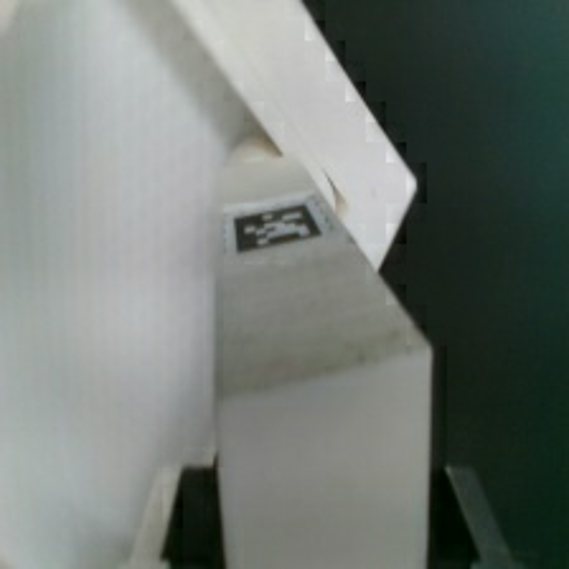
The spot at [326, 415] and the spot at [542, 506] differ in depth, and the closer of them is the spot at [326, 415].
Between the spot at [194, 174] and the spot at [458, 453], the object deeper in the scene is the spot at [458, 453].
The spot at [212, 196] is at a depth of 177 millimeters.
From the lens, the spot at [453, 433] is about 220 millimeters away.
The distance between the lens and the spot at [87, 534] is 200 millimeters.
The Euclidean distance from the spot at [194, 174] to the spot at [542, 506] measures 226 millimeters.
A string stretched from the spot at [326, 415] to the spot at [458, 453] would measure 188 millimeters.
